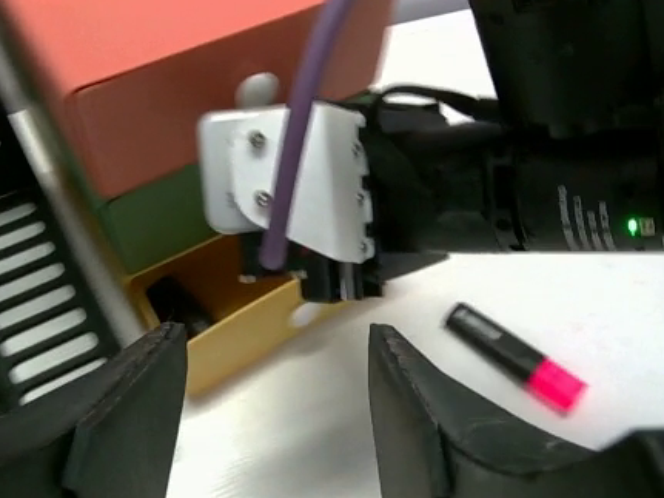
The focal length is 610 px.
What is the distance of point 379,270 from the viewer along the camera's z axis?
0.853ft

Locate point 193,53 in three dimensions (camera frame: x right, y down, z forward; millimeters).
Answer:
(-65, -92, 283)

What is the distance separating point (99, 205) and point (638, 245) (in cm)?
25.5

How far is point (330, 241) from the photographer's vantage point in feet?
0.717

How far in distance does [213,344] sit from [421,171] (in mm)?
186

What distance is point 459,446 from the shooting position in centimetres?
7.3

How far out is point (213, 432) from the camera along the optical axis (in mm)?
393

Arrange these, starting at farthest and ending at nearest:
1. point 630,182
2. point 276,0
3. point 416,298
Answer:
1. point 416,298
2. point 276,0
3. point 630,182

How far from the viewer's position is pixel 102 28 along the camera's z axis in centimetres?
28.6

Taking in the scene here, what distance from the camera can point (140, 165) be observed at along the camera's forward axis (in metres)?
0.309

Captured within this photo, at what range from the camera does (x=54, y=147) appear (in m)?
0.383

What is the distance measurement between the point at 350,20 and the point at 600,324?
0.304m

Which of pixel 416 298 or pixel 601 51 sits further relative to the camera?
pixel 416 298

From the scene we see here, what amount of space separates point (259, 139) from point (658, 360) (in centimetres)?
38.9

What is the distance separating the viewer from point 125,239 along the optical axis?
0.342 m

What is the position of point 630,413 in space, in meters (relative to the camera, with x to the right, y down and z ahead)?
(0.210, 0.116, 0.431)

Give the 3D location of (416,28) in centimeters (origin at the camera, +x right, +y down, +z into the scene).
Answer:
(9.5, -24.9, 69.8)

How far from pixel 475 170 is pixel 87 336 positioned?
0.309 metres

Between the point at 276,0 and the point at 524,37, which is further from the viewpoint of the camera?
the point at 276,0

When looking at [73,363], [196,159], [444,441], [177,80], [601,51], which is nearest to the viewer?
[444,441]

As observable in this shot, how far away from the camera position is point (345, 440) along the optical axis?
1.308 feet

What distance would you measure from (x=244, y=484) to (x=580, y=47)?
310 millimetres

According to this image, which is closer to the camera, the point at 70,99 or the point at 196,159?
the point at 70,99
